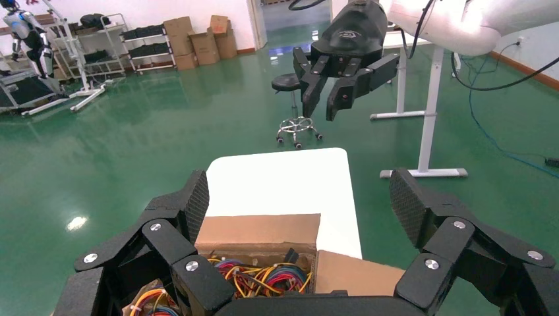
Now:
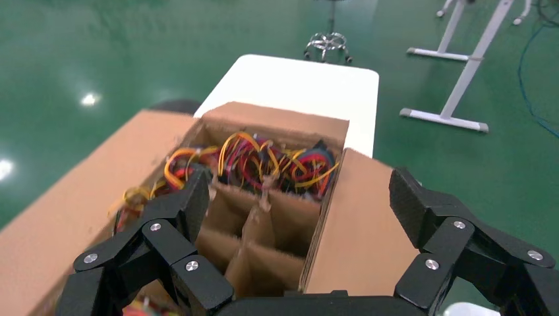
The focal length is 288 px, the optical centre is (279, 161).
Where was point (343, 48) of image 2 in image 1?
[311, 127]
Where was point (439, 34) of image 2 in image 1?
[393, 97]
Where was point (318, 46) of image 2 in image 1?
[288, 131]
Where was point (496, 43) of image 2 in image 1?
[445, 95]
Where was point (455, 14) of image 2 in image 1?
[400, 79]
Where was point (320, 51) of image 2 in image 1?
[291, 134]
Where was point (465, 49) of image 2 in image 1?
[419, 105]
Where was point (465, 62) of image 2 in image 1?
[423, 117]
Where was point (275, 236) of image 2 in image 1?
out of view
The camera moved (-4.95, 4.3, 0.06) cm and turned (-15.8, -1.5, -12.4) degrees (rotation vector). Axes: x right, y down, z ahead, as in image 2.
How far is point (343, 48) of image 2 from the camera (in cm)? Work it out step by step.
Same point in image 1: (311, 127)
Lens distortion: small
Corrected for the turn = (311, 127) rotated by (15.8, 1.5, 12.4) degrees = (337, 51)
Parallax in x = 337 - 343 = -6 px, too small to triangulate
Depth by eye: about 252.4 cm
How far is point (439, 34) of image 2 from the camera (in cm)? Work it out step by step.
Same point in image 1: (393, 97)
Lens distortion: small
Corrected for the turn = (393, 97) rotated by (15.8, 1.5, 12.4) degrees = (435, 36)
Parallax in x = 435 - 439 = -4 px, too small to triangulate
Depth by eye: about 282.1 cm
